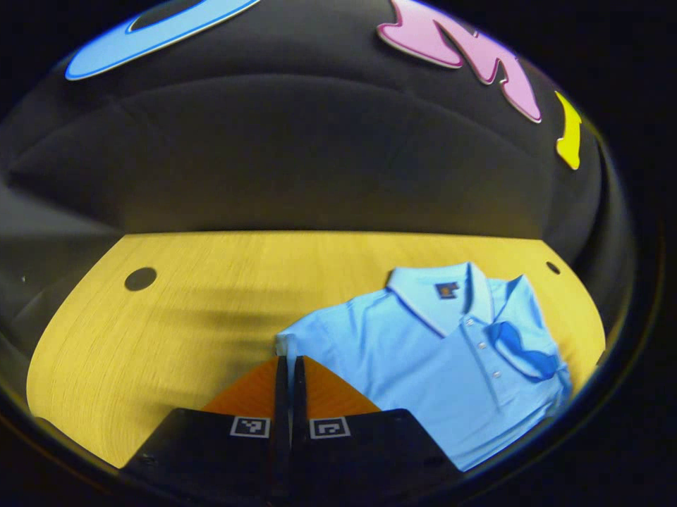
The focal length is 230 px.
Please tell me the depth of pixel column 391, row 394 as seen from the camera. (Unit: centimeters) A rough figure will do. 16 cm
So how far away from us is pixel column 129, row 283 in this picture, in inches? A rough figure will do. 8 in
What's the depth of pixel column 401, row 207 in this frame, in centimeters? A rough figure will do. 33 cm
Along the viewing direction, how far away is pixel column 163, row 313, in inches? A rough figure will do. 7 in
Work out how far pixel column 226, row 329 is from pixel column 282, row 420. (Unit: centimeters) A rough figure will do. 16 cm
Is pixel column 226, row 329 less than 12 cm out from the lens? no
